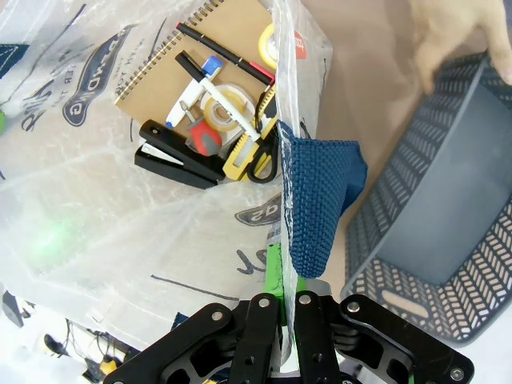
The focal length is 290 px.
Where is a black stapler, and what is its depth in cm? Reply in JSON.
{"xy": [166, 156], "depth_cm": 33.9}
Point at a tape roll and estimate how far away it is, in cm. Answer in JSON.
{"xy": [267, 46], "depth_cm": 28.1}
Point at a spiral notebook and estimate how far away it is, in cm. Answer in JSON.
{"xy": [235, 23], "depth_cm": 30.3}
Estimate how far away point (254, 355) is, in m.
0.080
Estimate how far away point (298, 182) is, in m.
0.103
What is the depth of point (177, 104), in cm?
30.9
